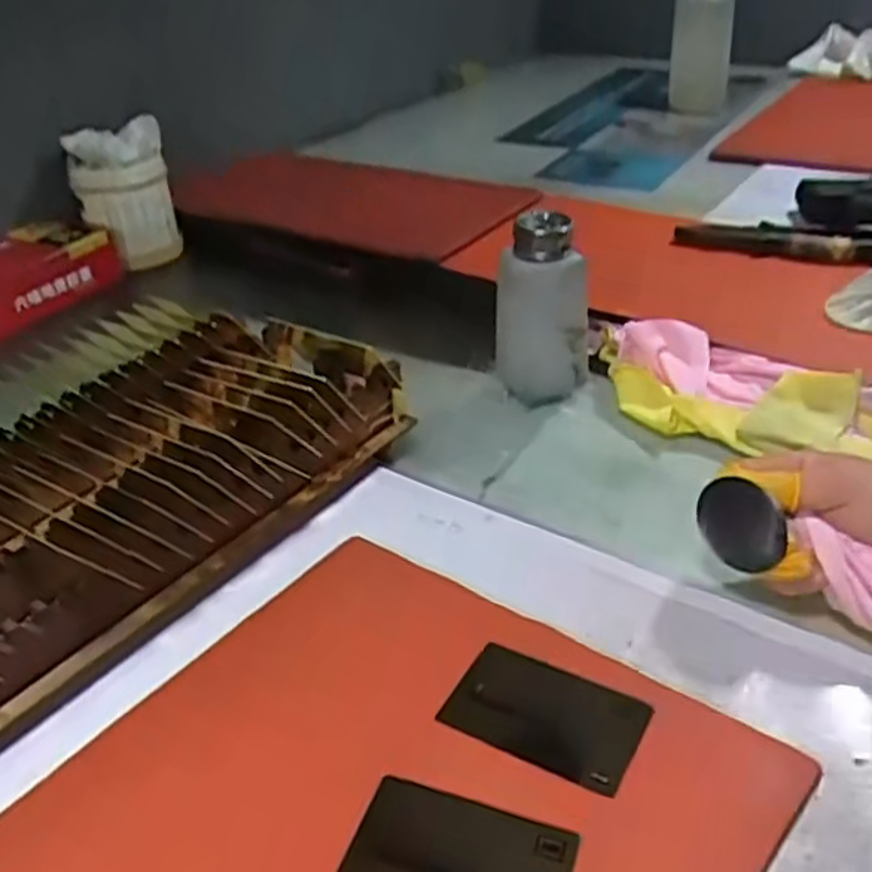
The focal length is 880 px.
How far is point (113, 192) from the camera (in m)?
0.872
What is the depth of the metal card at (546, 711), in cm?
39.1
